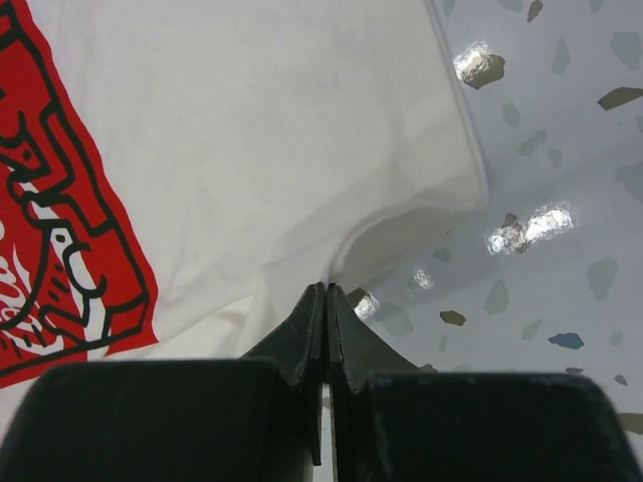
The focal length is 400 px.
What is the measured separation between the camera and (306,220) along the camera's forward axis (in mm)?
229

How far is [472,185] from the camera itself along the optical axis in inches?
7.77

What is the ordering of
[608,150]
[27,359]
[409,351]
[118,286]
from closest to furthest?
[608,150], [409,351], [118,286], [27,359]

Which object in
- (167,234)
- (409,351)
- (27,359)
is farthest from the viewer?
(27,359)

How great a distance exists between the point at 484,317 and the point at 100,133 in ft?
0.860

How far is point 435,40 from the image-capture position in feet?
0.608

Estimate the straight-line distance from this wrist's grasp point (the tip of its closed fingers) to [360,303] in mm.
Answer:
87

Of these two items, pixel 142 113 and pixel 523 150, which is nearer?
pixel 523 150

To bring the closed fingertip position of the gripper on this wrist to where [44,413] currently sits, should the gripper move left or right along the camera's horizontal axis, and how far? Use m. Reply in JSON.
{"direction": "left", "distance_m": 0.021}

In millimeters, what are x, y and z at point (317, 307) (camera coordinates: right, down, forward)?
(-3, 18, 117)

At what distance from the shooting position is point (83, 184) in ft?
0.884

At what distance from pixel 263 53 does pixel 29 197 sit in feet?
0.697

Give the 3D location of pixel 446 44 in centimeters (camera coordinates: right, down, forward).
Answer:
(5.5, -9.5, 18.4)

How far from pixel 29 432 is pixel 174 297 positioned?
25.7 cm

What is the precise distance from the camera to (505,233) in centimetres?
19.9

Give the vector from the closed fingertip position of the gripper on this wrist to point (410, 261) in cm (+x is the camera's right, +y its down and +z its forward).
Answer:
(4.6, -1.0, 6.8)

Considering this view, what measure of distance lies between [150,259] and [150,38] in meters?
0.138

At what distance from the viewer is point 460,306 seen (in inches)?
8.48

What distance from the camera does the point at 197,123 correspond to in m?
0.233

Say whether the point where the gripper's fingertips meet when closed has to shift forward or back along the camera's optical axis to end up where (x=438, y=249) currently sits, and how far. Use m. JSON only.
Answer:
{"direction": "forward", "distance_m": 0.061}

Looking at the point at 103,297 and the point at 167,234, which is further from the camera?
the point at 103,297

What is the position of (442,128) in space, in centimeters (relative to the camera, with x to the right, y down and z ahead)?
(5.6, -5.9, 19.4)

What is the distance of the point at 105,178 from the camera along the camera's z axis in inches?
10.35

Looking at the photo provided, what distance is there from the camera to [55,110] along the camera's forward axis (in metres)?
0.261

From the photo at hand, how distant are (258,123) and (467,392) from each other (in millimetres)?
213

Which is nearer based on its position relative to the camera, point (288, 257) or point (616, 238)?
point (616, 238)
